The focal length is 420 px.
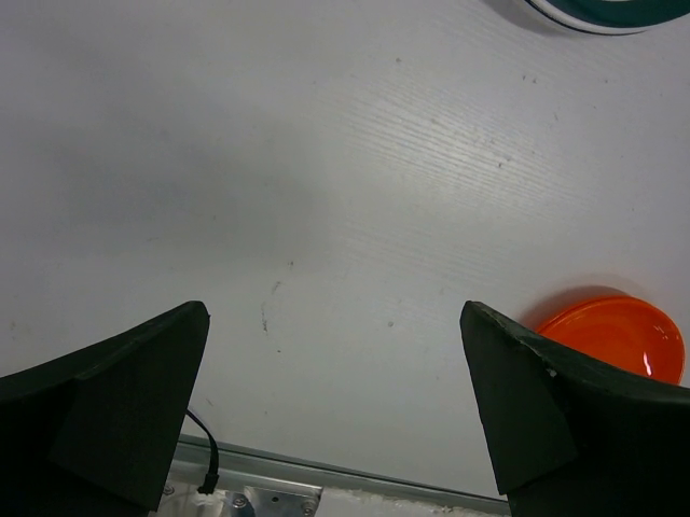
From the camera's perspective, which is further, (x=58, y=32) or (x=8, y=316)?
(x=8, y=316)

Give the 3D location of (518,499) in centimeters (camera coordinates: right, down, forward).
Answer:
(4.1, 5.7, 10.2)

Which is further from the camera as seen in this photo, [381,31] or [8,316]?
[8,316]

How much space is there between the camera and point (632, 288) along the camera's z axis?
34.1 cm

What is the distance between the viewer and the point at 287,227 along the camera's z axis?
29.2 centimetres

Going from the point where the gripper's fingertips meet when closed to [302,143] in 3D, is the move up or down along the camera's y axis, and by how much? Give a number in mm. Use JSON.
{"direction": "up", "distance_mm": 95}

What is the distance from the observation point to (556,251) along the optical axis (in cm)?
32.2

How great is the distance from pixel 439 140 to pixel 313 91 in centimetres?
9.0

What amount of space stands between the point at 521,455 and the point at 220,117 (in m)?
0.246

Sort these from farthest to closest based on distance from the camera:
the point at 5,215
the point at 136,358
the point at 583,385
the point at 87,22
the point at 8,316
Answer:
the point at 8,316
the point at 5,215
the point at 87,22
the point at 136,358
the point at 583,385

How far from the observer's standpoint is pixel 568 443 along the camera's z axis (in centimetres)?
7.7

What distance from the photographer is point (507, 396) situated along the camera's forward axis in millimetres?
107

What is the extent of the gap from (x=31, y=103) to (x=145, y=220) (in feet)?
0.297

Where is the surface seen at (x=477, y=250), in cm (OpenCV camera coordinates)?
(9.6, -1.0, 31.4)

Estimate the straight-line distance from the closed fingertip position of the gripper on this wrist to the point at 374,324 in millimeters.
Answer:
181

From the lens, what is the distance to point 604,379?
0.078m

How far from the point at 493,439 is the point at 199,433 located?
0.948 ft

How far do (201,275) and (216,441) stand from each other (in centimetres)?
14.8

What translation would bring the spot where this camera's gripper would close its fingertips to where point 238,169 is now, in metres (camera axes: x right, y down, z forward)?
(-0.066, -0.078, 0.126)

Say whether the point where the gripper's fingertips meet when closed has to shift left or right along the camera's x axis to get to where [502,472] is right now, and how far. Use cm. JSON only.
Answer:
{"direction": "right", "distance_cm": 4.7}

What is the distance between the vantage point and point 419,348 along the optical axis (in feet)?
1.109

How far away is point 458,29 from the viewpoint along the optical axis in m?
0.262

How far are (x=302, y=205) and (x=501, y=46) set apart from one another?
0.165 metres

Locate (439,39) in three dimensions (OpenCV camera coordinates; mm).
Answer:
(57, -141, 263)

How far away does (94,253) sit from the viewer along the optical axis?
282mm

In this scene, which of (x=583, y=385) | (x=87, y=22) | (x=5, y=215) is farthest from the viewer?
(x=5, y=215)

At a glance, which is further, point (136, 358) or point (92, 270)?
point (92, 270)
